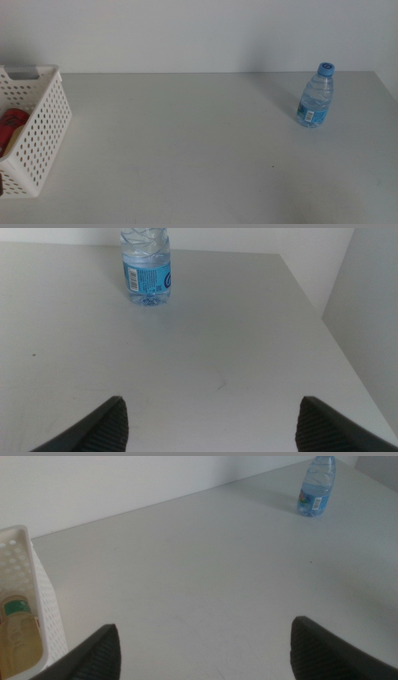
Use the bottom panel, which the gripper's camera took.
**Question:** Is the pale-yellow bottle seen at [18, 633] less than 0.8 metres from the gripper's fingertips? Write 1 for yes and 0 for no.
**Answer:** 1

